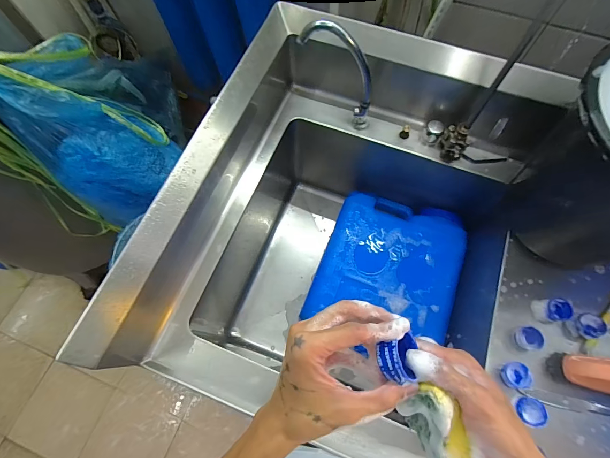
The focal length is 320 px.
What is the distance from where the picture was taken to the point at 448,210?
0.818 m

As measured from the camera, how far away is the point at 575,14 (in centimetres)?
63.6

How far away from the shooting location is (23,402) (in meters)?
1.195

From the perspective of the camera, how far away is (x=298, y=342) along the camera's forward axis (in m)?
0.246

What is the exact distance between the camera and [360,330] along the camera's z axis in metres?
0.250

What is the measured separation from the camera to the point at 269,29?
0.613 metres

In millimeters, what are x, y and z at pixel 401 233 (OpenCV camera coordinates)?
(232, 11, 767)

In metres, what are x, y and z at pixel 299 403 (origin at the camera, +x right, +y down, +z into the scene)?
(-0.004, 0.134, 0.245)

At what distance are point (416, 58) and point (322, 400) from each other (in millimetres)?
637

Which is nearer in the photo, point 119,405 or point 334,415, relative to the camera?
point 334,415

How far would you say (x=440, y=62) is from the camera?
2.033ft

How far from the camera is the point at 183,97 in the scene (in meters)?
1.251

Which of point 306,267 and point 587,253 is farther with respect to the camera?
point 306,267

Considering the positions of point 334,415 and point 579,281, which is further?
point 579,281

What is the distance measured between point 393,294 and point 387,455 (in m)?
0.303

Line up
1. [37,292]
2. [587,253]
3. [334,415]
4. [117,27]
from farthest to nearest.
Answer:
1. [37,292]
2. [117,27]
3. [587,253]
4. [334,415]

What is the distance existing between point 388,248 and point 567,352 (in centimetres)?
36.4

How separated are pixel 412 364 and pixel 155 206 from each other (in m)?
0.397

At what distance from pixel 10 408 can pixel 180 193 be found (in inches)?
53.74

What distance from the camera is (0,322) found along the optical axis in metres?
1.308

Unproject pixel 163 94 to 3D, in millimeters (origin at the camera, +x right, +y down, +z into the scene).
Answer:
(-429, -406, 966)

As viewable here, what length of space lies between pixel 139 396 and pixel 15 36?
1183 mm

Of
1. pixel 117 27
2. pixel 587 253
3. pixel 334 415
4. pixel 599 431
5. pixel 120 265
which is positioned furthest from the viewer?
pixel 117 27
